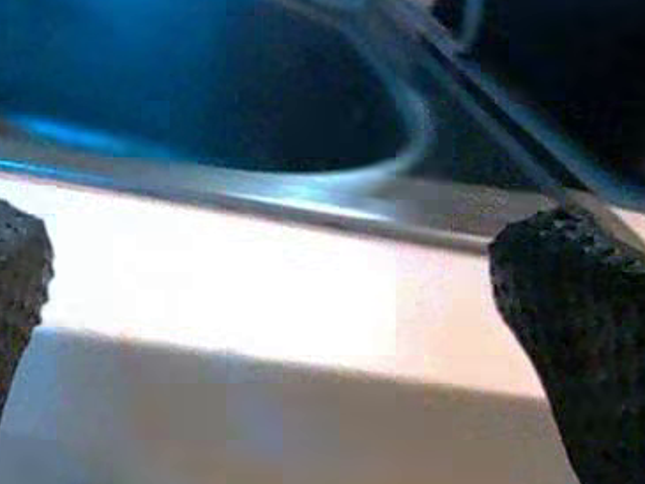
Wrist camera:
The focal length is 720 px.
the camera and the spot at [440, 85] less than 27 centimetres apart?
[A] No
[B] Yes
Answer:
[A]
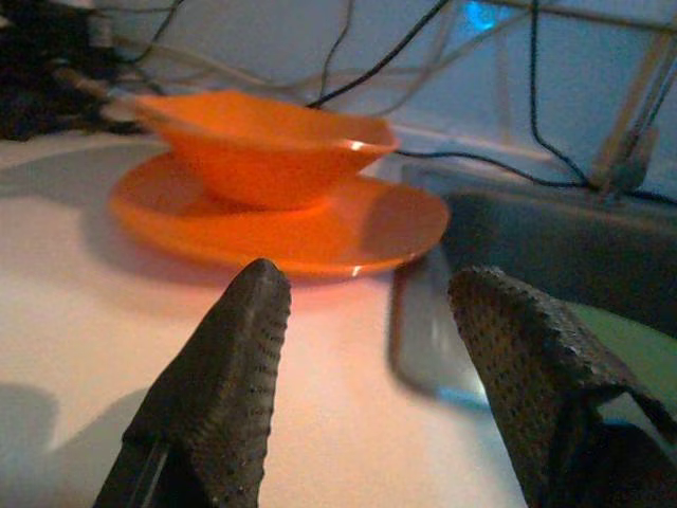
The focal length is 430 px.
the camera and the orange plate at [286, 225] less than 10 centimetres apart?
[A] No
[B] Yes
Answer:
[A]
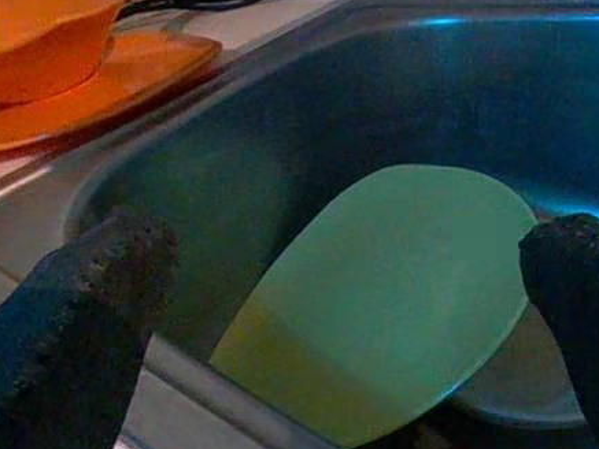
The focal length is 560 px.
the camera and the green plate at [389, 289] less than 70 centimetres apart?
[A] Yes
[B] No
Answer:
[A]
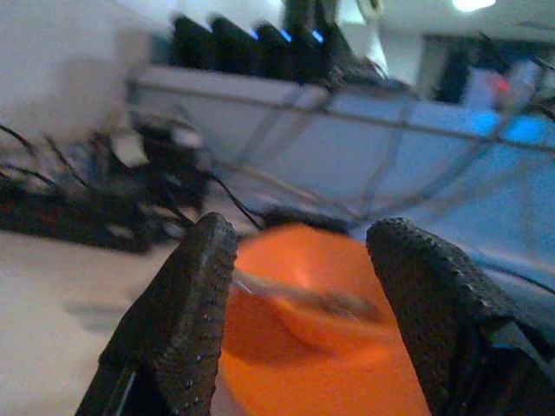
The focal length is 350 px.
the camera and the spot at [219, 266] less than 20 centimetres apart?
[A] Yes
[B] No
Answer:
[A]
